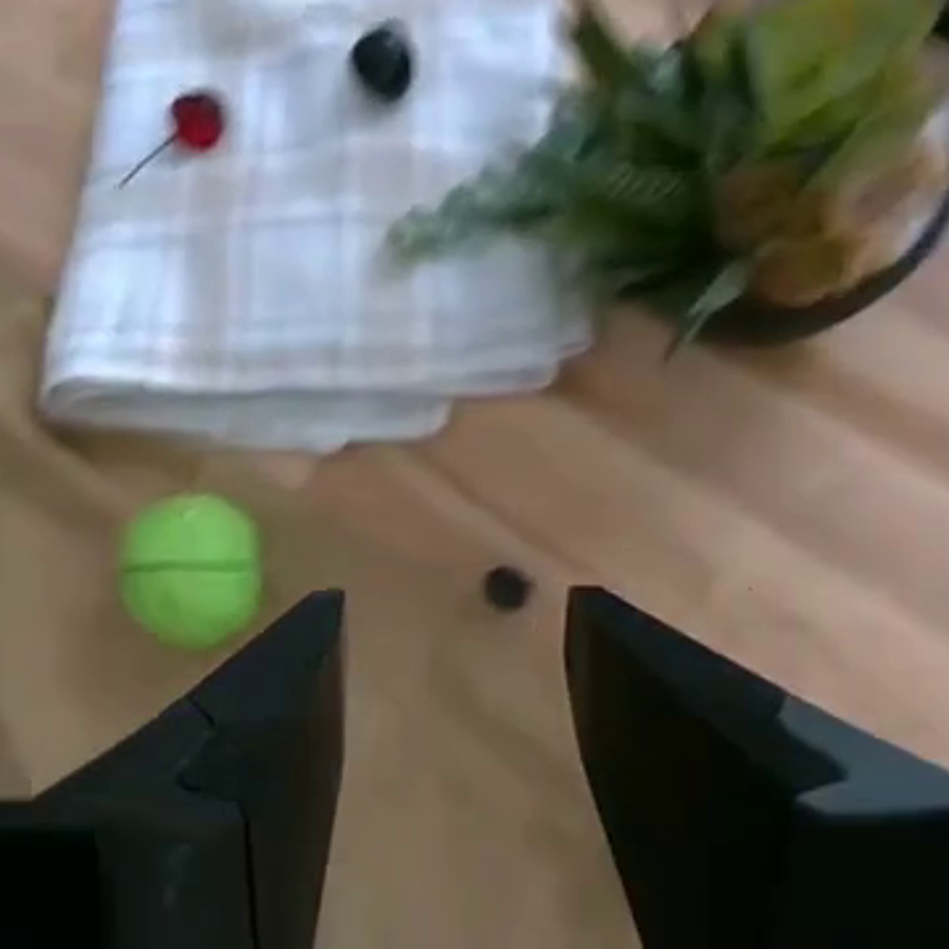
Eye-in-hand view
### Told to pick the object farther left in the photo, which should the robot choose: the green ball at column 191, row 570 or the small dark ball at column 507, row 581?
the green ball

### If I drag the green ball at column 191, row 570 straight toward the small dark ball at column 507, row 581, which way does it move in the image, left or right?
right

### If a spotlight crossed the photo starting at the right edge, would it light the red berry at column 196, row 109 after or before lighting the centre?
after

